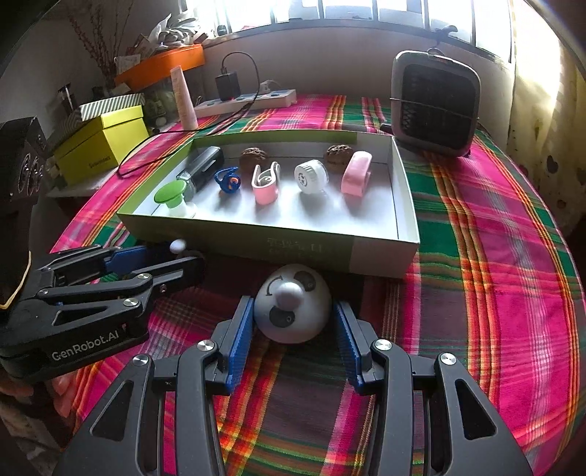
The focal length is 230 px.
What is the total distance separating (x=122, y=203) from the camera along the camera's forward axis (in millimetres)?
247

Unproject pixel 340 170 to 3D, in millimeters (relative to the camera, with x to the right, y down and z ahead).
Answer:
(47, -72, 206)

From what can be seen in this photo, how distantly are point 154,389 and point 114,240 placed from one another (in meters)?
0.216

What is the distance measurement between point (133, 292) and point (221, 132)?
0.337 metres

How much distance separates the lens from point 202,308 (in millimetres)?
137

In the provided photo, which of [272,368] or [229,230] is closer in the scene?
[272,368]

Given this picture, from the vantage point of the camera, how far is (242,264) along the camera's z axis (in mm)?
157

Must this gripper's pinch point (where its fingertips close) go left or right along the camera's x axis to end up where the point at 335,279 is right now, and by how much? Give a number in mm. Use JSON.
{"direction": "right", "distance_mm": 27}

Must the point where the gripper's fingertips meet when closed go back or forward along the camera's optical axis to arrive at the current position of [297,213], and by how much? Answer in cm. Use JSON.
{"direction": "forward", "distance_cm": 5.3}

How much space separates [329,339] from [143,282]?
0.103 metres

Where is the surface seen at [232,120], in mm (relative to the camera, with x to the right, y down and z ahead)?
(-115, -245, 384)

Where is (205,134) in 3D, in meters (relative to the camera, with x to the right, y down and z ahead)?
(-0.156, -0.200, 0.351)

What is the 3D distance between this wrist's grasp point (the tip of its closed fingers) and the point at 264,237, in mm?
45

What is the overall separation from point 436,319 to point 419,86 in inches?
9.81

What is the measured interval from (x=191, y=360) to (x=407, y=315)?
0.117 metres

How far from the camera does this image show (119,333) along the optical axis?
65 mm

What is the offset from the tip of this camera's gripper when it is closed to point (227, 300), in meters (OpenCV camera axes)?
(-0.043, 0.000, 0.010)

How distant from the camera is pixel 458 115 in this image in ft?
0.583

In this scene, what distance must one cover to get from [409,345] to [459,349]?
0.036 m

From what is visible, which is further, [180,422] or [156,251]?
[156,251]

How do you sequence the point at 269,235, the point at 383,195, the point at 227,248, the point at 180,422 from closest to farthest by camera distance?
the point at 180,422 < the point at 269,235 < the point at 227,248 < the point at 383,195

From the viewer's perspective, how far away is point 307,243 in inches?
5.01

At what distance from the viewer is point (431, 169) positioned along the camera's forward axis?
0.695ft

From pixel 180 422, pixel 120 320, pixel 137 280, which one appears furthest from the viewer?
pixel 137 280

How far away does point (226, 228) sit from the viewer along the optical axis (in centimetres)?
13.4

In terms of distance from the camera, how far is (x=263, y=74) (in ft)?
1.651
